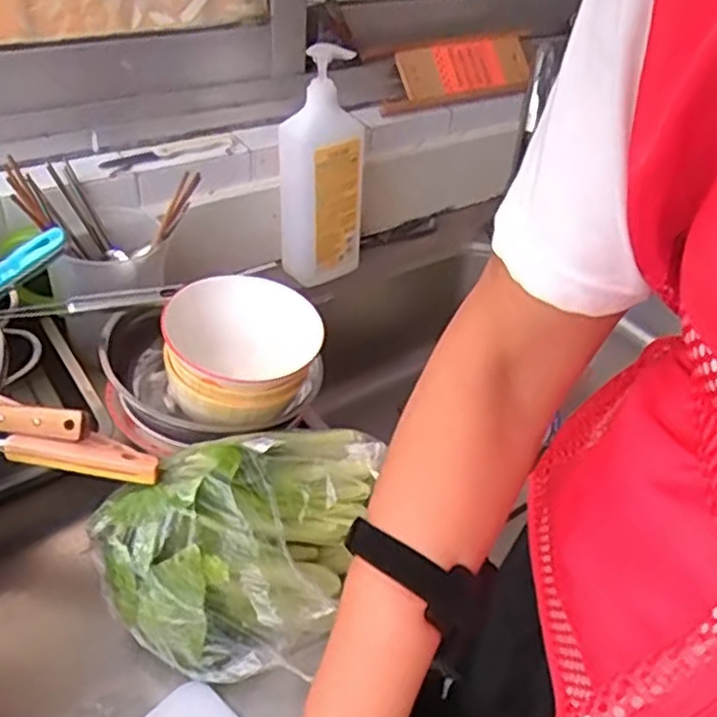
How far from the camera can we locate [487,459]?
0.406m

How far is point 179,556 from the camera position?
548mm

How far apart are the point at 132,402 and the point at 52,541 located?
0.158 meters

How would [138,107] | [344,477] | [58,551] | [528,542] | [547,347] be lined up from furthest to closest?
[138,107] → [58,551] → [344,477] → [528,542] → [547,347]

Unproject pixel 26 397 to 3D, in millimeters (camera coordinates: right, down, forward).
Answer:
(-318, 38, 699)

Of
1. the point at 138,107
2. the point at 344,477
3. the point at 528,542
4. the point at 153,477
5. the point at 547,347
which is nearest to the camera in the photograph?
the point at 547,347

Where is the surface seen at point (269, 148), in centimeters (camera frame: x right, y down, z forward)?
(-11.4, -27.1, 94.0)

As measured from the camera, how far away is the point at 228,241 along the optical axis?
3.150 feet

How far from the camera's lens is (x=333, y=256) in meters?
0.980

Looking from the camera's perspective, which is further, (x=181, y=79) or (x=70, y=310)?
(x=181, y=79)

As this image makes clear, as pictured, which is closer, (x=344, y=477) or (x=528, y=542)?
(x=528, y=542)

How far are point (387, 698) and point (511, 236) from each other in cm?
24.8

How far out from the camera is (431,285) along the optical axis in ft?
3.715

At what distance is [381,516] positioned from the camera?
41.4cm

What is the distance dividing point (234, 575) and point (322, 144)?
0.532m

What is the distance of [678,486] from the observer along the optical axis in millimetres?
357

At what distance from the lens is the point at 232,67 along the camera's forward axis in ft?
3.103

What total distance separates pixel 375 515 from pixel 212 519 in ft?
0.643

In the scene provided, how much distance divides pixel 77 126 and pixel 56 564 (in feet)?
1.632

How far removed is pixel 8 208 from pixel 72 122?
137 mm

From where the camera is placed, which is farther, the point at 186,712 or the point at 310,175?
the point at 310,175

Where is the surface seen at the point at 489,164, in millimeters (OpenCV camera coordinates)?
(260, -386, 1455)

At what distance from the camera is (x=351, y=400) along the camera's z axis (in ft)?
3.654
